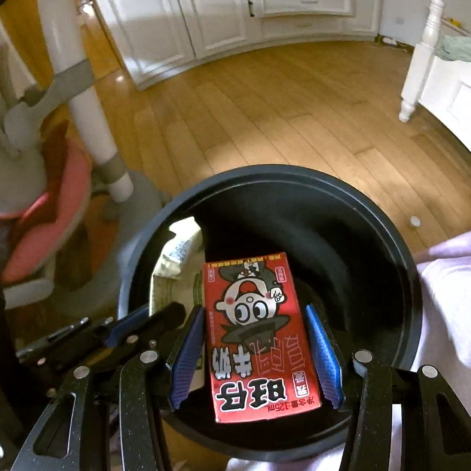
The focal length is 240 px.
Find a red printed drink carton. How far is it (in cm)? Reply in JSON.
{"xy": [260, 363], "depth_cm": 9.8}
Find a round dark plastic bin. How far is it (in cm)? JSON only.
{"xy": [351, 264], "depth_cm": 25.0}
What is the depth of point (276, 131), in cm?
85.6
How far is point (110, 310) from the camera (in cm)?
54.2
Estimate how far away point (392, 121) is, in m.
0.850
